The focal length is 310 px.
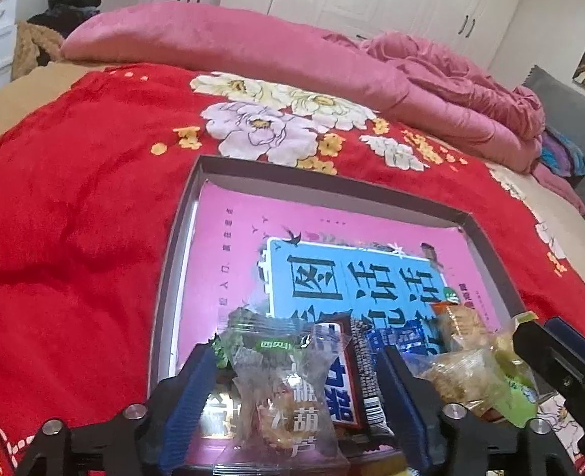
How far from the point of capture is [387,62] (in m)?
0.79

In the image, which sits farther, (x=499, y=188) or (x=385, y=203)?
(x=499, y=188)

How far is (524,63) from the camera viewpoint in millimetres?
1736

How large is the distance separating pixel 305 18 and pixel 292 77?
2.10m

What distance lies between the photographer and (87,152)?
248mm

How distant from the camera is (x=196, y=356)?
0.10 metres

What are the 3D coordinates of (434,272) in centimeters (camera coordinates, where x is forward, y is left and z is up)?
(27.0, -13.5, -3.1)

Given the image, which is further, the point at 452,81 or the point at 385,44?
the point at 385,44

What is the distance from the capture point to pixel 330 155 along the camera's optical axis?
36.0cm

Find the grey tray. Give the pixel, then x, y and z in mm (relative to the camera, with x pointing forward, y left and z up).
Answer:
(330,182), at (284, -35, 52)

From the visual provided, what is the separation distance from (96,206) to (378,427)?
0.24m

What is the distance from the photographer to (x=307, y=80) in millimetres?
535

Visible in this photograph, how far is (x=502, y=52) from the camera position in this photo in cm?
194.3

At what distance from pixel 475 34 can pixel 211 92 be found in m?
2.81

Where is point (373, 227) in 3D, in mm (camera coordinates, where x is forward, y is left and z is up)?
(288, -78, 11)

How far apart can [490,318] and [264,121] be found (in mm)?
341

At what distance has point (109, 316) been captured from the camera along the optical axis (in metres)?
0.16

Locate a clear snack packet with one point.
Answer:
[277, 407]
